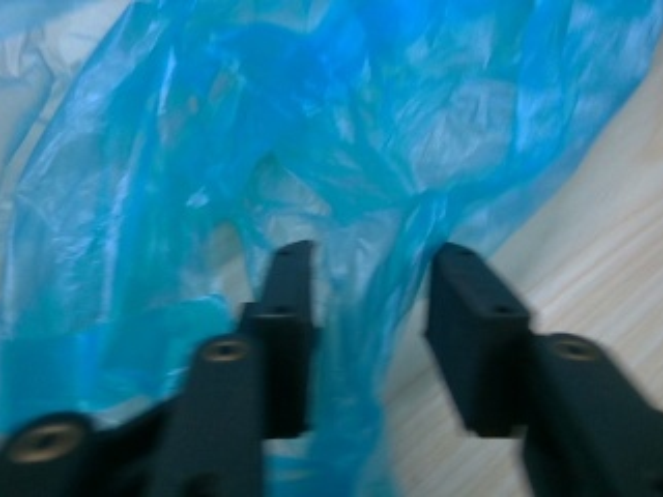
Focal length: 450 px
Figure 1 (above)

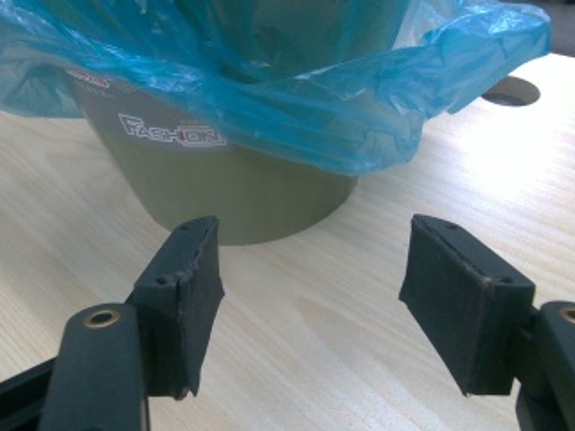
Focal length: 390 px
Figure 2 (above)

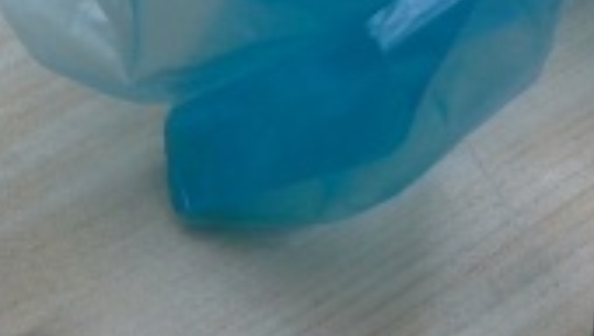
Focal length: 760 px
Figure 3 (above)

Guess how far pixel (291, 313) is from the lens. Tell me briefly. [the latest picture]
13.1 centimeters from the camera.
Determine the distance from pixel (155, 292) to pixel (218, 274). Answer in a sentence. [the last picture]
I get 1.2 centimeters.
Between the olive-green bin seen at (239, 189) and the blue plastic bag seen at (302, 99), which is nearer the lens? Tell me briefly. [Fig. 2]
the blue plastic bag
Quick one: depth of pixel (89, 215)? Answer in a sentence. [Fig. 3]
It's 13.7 centimeters away.
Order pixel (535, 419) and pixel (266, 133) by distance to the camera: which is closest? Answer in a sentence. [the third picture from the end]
That's pixel (535, 419).
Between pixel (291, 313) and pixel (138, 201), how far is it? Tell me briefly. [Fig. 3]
~3.6 centimeters
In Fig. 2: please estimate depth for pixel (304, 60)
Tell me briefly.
14.8 centimeters, roughly.
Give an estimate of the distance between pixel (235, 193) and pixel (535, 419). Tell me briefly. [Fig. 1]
Looks like 12.2 centimeters.
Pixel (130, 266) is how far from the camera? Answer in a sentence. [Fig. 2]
The depth is 23.1 centimeters.
